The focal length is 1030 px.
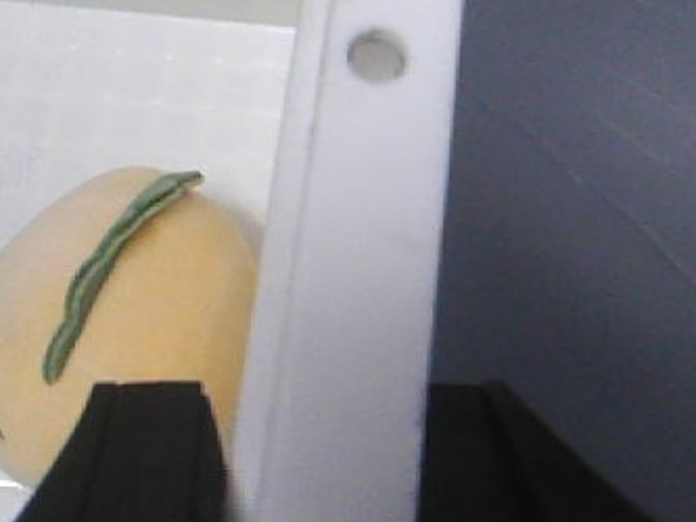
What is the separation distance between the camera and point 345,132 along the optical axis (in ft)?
0.292

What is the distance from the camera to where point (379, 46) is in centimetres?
9.1

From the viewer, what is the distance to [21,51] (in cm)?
34.3

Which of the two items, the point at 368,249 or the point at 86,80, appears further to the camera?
the point at 86,80

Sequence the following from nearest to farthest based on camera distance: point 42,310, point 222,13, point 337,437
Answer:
point 337,437 → point 42,310 → point 222,13

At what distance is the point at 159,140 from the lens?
1.078ft

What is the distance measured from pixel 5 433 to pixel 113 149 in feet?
0.358

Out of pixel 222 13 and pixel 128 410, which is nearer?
pixel 128 410

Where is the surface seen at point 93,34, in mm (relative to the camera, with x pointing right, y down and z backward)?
(-86, -77, -343)

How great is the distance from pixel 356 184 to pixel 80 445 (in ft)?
0.120

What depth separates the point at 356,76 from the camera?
9.0cm

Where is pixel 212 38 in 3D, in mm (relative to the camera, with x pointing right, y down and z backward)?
(-45, -74, -340)

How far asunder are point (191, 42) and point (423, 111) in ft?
0.863

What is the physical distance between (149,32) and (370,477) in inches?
11.17

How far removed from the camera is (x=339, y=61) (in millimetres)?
90

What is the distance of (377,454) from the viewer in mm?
83

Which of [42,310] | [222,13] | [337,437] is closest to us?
[337,437]

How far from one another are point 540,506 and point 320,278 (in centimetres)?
2.6

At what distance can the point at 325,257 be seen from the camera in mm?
87

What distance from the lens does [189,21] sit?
1.121 ft

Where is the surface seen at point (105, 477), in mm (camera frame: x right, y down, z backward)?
(-22, 19, -93)
